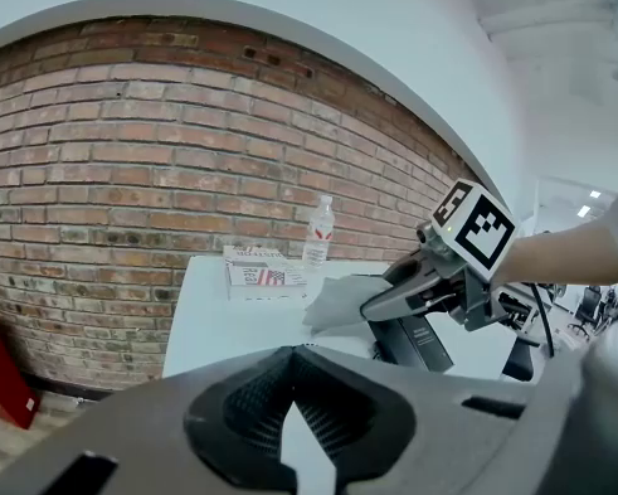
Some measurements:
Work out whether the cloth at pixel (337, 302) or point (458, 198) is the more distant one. cloth at pixel (337, 302)
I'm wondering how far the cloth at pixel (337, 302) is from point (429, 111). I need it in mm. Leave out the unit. 861
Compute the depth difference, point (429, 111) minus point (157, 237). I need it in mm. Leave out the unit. 180
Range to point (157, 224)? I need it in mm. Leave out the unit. 433
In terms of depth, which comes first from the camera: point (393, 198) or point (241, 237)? point (241, 237)
